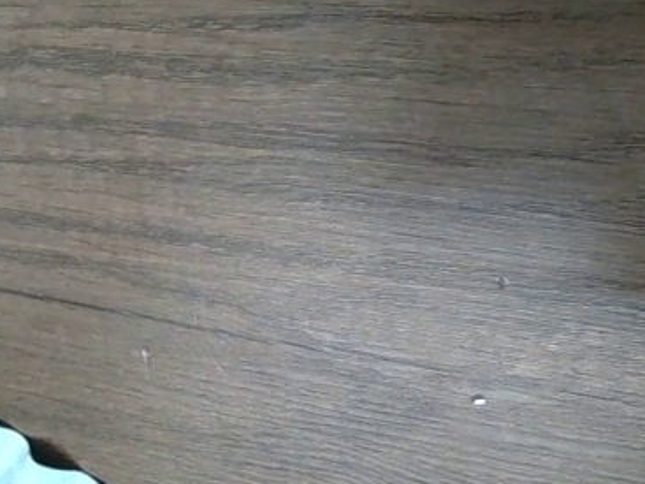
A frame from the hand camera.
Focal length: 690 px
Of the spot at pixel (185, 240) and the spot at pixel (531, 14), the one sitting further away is the spot at pixel (185, 240).
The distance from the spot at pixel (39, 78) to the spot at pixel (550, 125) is 11.2 centimetres.
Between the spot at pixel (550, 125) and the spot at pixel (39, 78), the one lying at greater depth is the spot at pixel (39, 78).
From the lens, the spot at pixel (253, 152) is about 14.6 centimetres away.
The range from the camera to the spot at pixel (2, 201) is 17.5 centimetres.
